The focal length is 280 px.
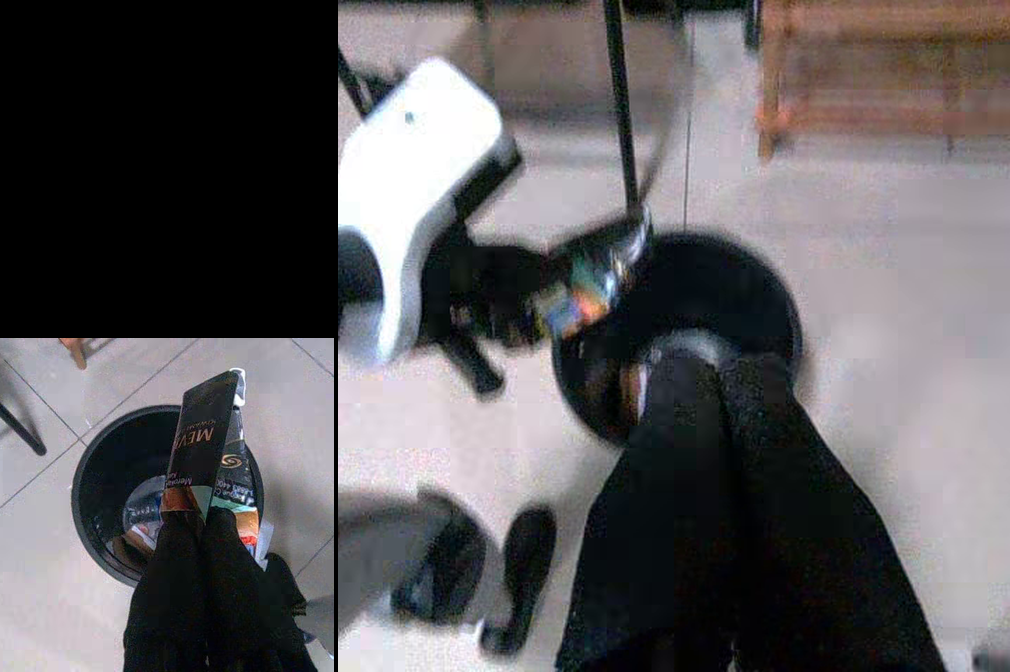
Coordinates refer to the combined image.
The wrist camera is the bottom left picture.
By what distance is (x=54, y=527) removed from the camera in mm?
616

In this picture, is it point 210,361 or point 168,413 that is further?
point 210,361

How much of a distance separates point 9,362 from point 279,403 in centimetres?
64.6

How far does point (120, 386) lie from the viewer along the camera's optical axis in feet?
2.181

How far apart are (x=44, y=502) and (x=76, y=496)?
11.79 inches

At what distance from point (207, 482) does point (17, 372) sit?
2.418ft

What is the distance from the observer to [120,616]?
580 mm

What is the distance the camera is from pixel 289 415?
2.156 feet

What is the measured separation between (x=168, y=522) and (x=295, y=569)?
1.917 ft

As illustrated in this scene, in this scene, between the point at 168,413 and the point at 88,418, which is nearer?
the point at 168,413

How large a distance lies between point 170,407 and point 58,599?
45.5cm

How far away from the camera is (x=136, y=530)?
0.580 meters

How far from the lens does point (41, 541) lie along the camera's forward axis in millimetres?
612

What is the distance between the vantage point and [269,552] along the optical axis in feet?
1.985

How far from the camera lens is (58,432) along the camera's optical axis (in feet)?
2.118

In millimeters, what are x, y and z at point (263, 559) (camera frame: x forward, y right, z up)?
(592, 203, -114)

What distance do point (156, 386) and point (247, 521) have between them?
2.024 ft

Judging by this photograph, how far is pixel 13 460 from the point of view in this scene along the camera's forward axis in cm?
63.5

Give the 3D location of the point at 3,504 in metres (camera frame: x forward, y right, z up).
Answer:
(0.623, -0.359, 0.001)

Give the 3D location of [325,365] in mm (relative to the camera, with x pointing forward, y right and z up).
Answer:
(673, 386, 339)
